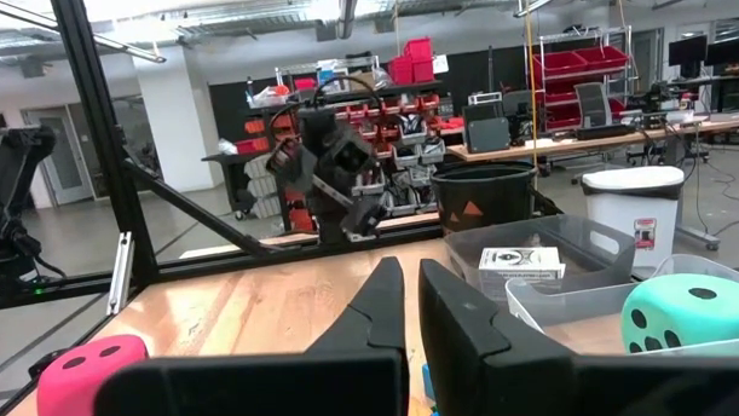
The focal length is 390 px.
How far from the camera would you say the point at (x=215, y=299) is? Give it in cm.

Approx. 63.7 cm

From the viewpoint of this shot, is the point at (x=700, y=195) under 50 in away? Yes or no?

No

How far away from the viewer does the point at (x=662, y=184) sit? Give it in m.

Approx. 1.785 m

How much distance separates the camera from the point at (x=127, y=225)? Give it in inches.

Approx. 27.4 in

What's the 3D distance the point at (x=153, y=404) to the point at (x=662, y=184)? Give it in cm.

Approx. 222.6 cm

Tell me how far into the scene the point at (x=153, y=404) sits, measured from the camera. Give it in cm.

Approx. 3.7 cm

